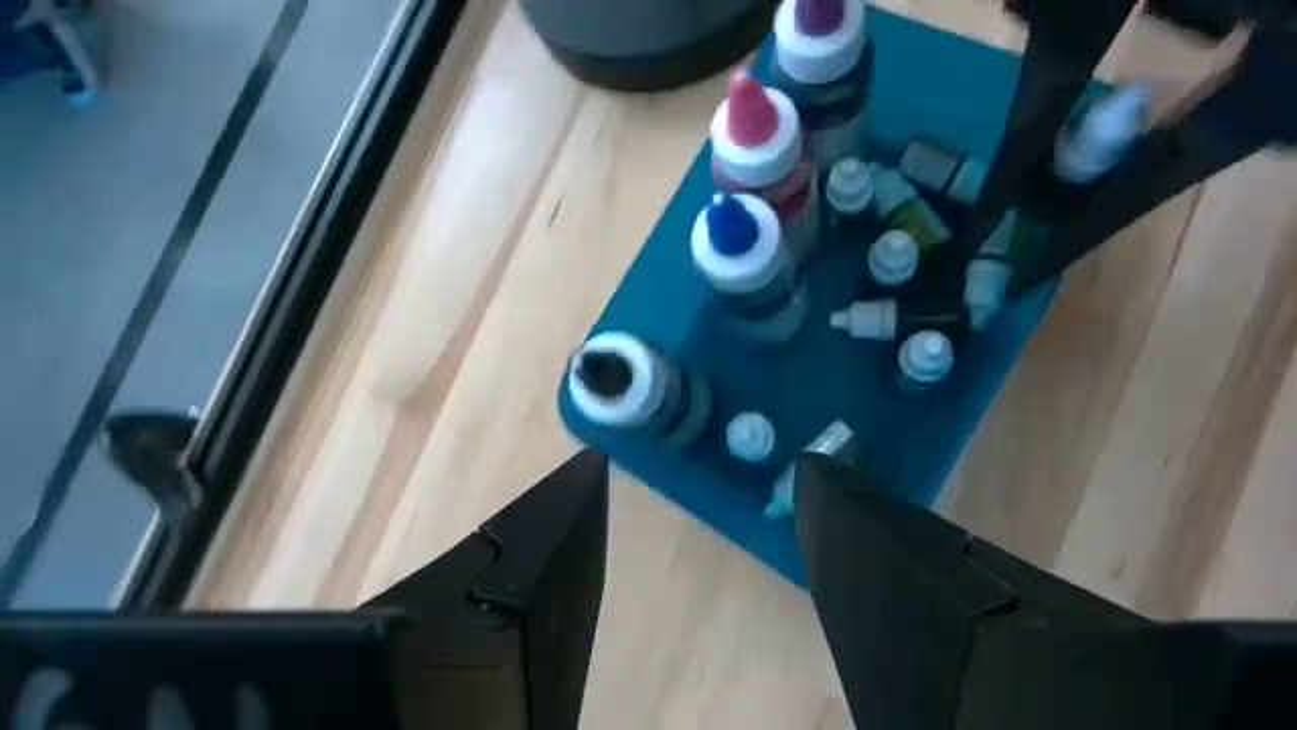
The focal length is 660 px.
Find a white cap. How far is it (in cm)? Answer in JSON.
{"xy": [894, 252], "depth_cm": 23.7}
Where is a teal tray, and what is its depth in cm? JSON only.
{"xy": [817, 382], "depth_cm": 27.4}
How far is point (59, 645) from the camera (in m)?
0.034
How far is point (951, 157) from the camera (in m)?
0.257
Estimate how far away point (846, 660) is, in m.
0.087
